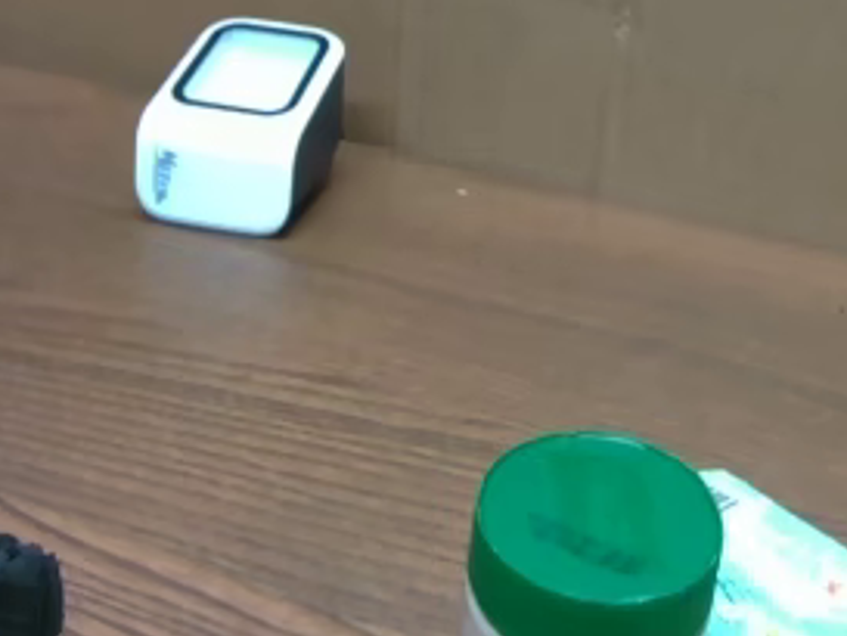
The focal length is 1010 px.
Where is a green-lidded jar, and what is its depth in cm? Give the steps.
Position in the image: (597, 532)
Edges: (469, 600), (707, 618)
Apparent span = √((707 − 469)² + (618 − 600)²) = 239 px
Real span ≈ 5.9 cm
Depth = focal length × real span / apparent span = 1010 × 5.9 / 239 = 24.9 cm
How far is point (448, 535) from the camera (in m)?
0.36
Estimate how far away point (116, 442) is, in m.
0.39
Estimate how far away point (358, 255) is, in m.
0.55
